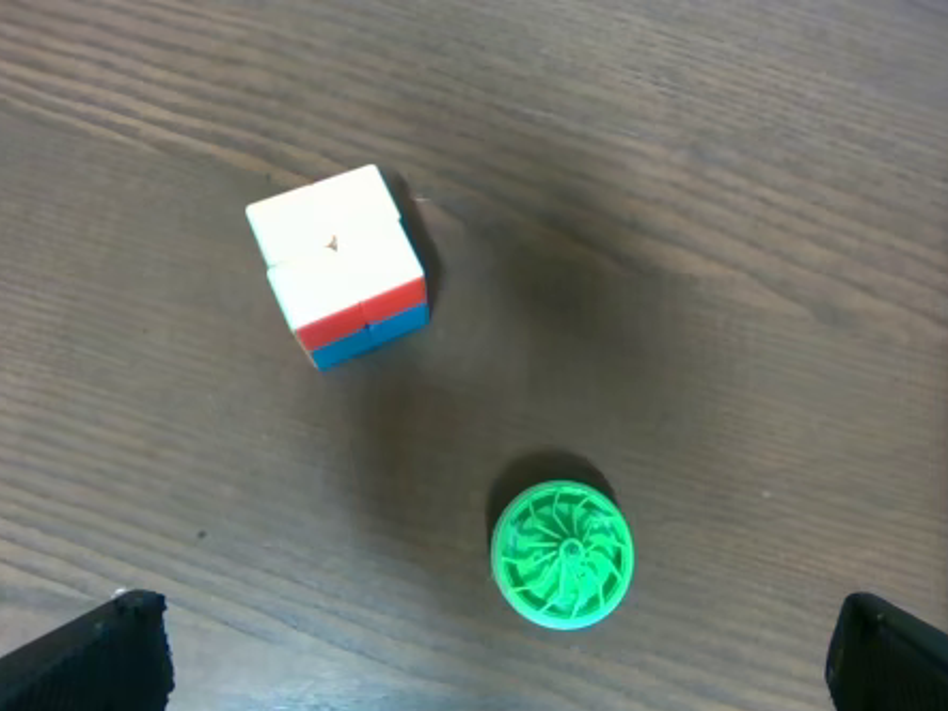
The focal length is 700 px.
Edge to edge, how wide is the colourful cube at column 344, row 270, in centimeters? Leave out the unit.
4.8
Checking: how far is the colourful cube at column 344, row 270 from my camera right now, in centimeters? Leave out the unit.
23.7
